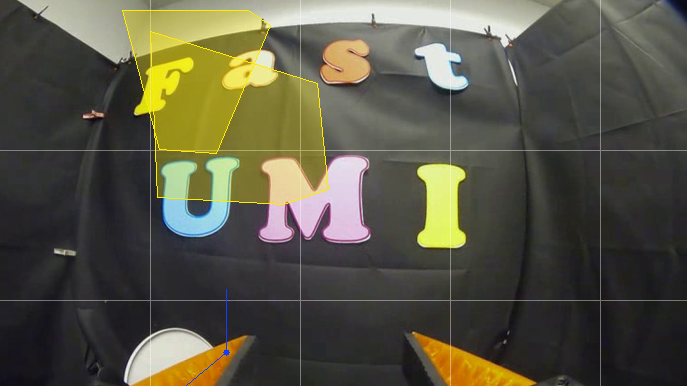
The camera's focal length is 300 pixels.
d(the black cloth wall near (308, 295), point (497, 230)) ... 654 millimeters
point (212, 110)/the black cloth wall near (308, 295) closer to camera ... the black cloth wall near (308, 295)
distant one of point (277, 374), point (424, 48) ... point (424, 48)
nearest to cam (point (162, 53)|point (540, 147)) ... point (540, 147)
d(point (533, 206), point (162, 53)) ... 1837 millimeters
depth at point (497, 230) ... 876 millimeters
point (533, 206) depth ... 869 millimeters
